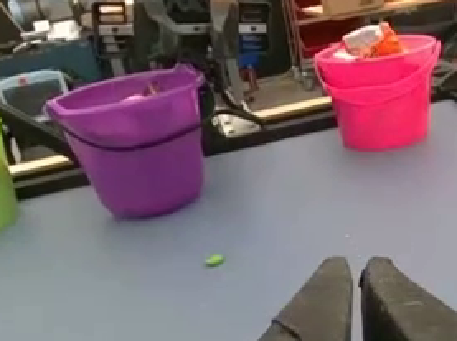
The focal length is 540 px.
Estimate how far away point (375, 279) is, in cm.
9.4
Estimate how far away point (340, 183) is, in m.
0.580
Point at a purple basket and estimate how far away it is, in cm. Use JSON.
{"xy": [134, 137], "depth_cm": 51.3}
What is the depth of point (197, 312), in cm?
40.4
